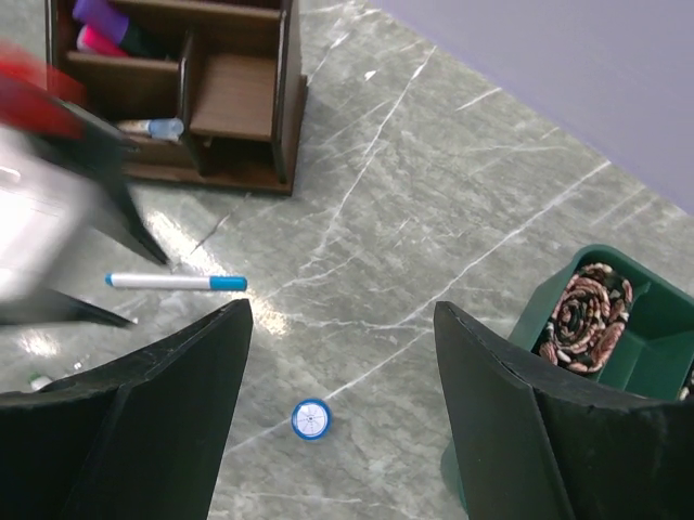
Query: How far is the point at (374,259) from the point at (510,336) (centimetres)? Use a full sentence.
Result: The segment joining the point at (374,259) and the point at (510,336) has a length of 14.3 centimetres.
Query: How far is the point at (482,220) from me, looking through this camera (centimetres)? Use a full sentence.
Result: The point at (482,220) lies at roughly 43.9 centimetres from the camera.
Query: Identify whichever of the point at (510,336) and the point at (519,464) lies farther from the camera. Use a full sentence.
Result: Checking the point at (510,336) against the point at (519,464), the farther from the camera turns out to be the point at (510,336).
Query: I'd like the distance from the camera to the point at (376,505). Report lengths in centimetres. Use a full sentence.
Result: Relative to the camera, the point at (376,505) sits at a depth of 34.5 centimetres.
Query: Tell me if the point at (231,135) is nearer to the camera than 19 centimetres.
Result: No.
Query: At what distance from the camera does the point at (378,408) appear (centimetres)? Use a full sentence.
Result: The point at (378,408) has a depth from the camera of 37.0 centimetres.
Query: how far away is the point at (374,259) from the camera in this shot
Report lengths in centimetres. Use a full sentence.
Result: In camera coordinates, the point at (374,259) has a depth of 41.5 centimetres.
